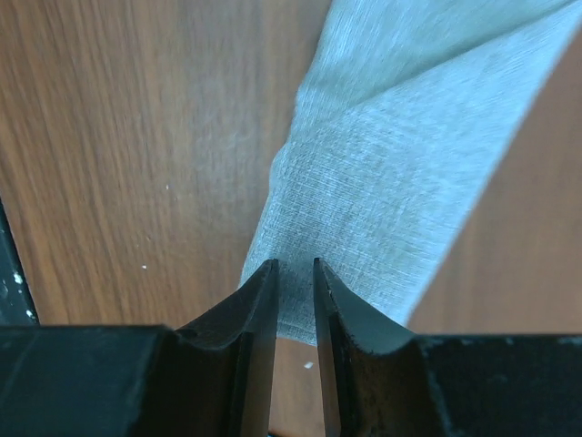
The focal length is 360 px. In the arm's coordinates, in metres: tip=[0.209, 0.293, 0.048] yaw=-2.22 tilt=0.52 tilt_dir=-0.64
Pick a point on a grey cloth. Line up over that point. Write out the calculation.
Grey cloth: pixel (419, 88)
Spot straight below the gripper: (295, 257)
Error right in the picture ≈ 0.049 m
Error up in the picture ≈ 0.070 m
Picture right, in the arm's axes = (cos(yaw), sin(yaw)) = (cos(-2.22), sin(-2.22)) = (-0.605, -0.797)
Picture up, in the arm's axes = (-sin(yaw), cos(yaw)) = (0.797, -0.605)
Move = error right · picture right + error up · picture up = 0.049 · (-0.605, -0.797) + 0.070 · (0.797, -0.605) = (0.026, -0.081) m
New position = tip + move = (0.209, 0.293) + (0.026, -0.081) = (0.235, 0.212) m
Length of the move = √(0.026² + (-0.081)²) = 0.085 m
Lined up to begin with (within 0.02 m)? 0.085 ≥ 0.02, so no
